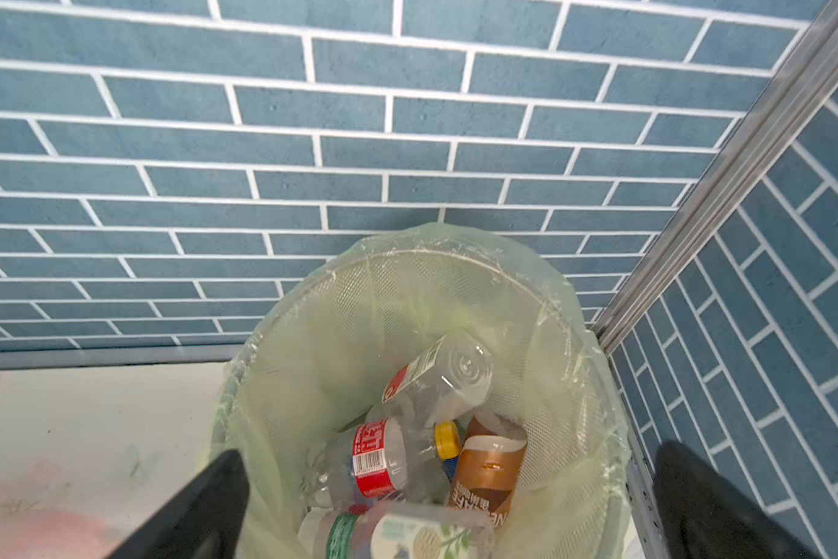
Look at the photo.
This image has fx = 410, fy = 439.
Q1. What's the distance from the claw tips to the bottle near [405, 539]? Reply in plain English.
A1. The distance from the fingertips to the bottle near [405, 539] is 23.6 cm.

